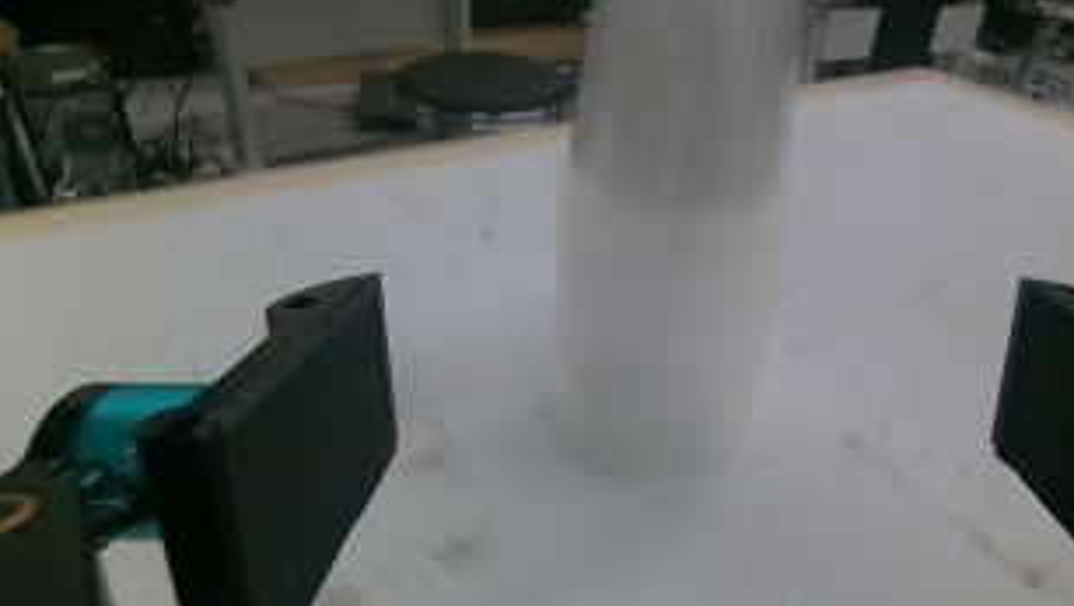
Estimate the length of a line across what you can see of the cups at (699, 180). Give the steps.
Actual size ≈ 6.2 cm
Edges: (565, 168), (781, 188)
Size in the image = √((781 - 565)² + (188 - 168)²) = 217 px
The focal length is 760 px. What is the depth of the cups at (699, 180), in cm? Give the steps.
Depth = focal length × actual size / size in the image = 760 × 6.2 / 217 = 21.7 cm
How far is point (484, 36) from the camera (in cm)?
267.1
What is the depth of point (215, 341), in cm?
29.2
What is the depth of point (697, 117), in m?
0.19
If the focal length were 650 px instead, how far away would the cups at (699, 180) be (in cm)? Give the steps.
Depth = focal length × actual size / size in the image = 650 × 6.2 / 217 = 18.6 cm
